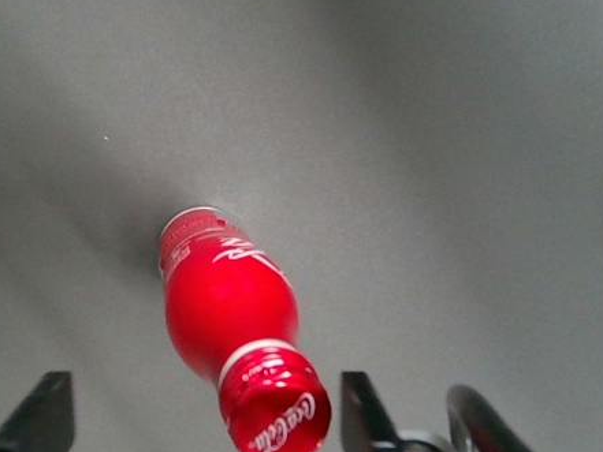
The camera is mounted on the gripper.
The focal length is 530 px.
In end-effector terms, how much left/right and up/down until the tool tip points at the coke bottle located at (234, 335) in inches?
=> 0.4 in right / 0.6 in up.
